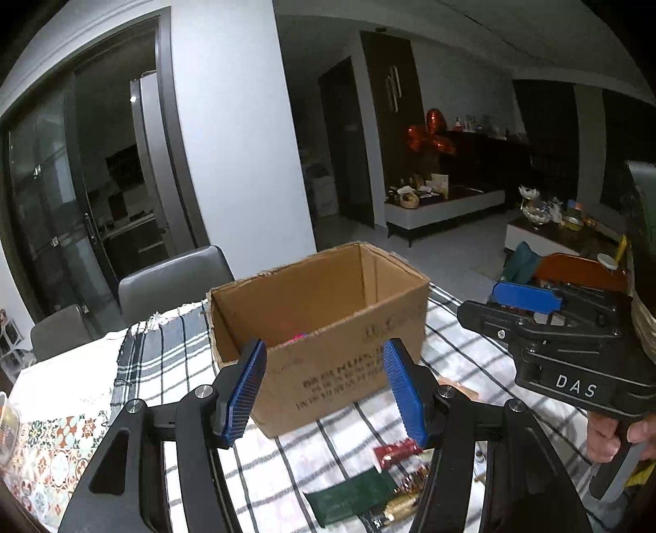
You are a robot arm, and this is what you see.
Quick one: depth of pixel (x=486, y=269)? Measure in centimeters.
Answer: 175.6 cm
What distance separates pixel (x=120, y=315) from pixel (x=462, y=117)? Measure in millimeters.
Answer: 4046 mm
